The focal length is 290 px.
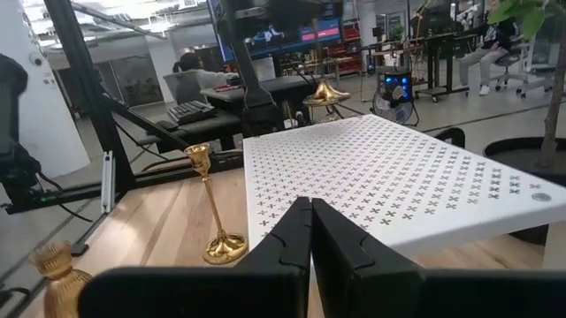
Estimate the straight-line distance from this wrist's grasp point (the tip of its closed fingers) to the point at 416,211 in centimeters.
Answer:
12.0

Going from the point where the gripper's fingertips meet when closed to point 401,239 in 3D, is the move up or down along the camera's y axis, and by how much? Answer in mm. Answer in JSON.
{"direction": "down", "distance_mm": 29}

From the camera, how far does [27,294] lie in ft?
1.29

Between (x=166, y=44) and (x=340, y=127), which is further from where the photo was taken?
(x=166, y=44)

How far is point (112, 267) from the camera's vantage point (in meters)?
0.42

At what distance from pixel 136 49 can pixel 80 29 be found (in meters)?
3.95

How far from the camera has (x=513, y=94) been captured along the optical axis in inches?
167.86

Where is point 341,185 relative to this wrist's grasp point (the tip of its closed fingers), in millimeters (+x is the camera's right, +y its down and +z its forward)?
(40, 4, 143)

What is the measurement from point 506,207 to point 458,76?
214.39 inches

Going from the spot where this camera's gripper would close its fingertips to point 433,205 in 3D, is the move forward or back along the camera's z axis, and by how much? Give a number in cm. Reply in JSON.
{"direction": "forward", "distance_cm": 9.1}

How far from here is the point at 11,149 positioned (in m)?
0.65

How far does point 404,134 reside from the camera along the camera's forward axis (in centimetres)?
35.2

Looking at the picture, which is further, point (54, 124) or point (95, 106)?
point (54, 124)

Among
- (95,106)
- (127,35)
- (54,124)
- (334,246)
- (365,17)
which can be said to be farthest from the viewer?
(365,17)

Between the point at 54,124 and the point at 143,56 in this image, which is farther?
the point at 143,56

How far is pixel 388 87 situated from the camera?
3974mm

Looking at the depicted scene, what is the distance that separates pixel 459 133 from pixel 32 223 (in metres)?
1.00

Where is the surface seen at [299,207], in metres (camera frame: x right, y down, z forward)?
(0.005, 0.015, 0.094)

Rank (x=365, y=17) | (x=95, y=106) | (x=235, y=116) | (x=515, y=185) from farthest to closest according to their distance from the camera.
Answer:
(x=365, y=17) > (x=235, y=116) > (x=95, y=106) > (x=515, y=185)

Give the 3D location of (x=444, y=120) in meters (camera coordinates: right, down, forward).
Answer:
(2.060, -0.513, 3.681)

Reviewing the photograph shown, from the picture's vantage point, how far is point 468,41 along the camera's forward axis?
447.3 cm

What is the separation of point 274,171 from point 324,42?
83.9cm

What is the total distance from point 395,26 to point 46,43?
15.499 ft

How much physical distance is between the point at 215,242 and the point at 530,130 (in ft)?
11.99

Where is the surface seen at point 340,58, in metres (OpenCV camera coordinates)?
(0.915, -1.645, 4.641)

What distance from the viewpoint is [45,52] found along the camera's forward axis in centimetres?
339.8

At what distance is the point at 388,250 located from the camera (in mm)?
65
